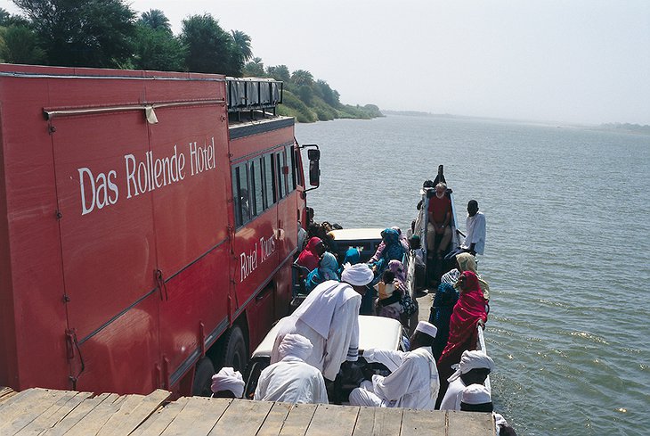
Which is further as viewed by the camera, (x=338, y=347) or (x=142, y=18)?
(x=142, y=18)

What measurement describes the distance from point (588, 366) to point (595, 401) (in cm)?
159

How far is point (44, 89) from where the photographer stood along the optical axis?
12.1ft

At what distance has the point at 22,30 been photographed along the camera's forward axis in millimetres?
26234

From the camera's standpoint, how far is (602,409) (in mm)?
11086

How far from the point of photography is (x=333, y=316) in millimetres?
5500

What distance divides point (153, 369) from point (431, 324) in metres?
3.30

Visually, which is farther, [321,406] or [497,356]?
[497,356]

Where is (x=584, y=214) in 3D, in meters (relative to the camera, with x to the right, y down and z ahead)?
(11.75, -0.16, 32.69)

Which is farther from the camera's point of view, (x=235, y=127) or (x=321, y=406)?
(x=235, y=127)

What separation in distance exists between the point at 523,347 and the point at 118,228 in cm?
1069

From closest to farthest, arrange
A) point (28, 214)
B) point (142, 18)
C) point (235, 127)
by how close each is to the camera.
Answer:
point (28, 214) < point (235, 127) < point (142, 18)

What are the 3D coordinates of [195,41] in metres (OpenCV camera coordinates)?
(-8.33, -11.34, 46.44)

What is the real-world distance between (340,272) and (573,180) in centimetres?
4398

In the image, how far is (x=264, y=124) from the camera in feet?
29.2

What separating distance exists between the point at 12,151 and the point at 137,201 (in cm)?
140

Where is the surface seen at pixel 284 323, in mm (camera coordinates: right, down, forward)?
(-315, 816, 5605)

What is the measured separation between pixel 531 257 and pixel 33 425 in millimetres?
20535

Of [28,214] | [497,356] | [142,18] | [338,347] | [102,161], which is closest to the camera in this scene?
[28,214]

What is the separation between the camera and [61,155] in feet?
12.6

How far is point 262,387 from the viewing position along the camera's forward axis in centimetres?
436

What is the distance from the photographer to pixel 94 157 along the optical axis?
419 cm

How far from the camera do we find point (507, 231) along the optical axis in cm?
2683
